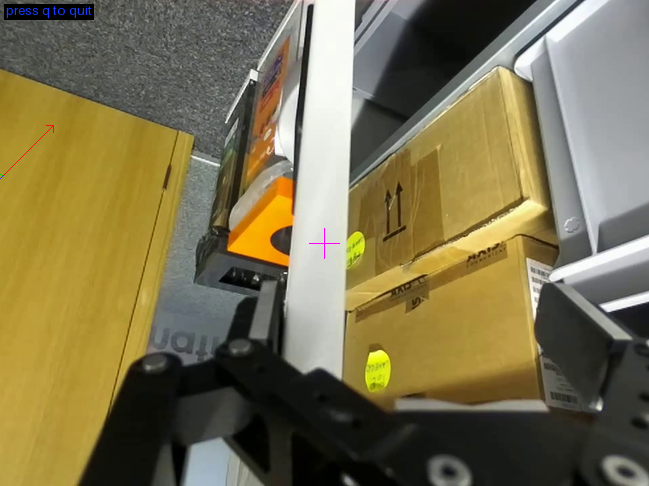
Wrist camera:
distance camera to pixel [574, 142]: 0.4 meters
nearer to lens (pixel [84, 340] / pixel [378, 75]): pixel [378, 75]
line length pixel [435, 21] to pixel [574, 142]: 1.0 meters
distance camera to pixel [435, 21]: 1.3 meters
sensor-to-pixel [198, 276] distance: 1.4 meters
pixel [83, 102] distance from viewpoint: 1.7 meters
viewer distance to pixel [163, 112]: 1.7 meters
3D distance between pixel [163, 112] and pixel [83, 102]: 0.3 meters
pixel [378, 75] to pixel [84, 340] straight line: 1.1 meters
